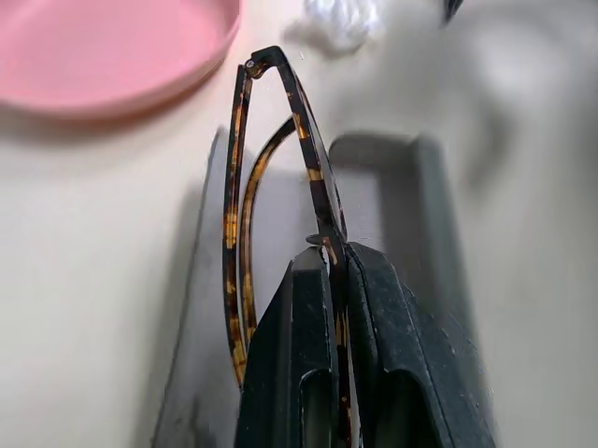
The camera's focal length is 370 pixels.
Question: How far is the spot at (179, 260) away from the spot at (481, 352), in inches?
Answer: 5.6 in

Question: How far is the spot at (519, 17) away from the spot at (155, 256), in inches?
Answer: 11.9 in

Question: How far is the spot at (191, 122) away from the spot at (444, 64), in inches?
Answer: 6.8 in

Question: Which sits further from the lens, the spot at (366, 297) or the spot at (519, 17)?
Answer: the spot at (519, 17)

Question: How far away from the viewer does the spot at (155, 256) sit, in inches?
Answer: 7.2 in

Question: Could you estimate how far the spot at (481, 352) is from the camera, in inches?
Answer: 6.0 in

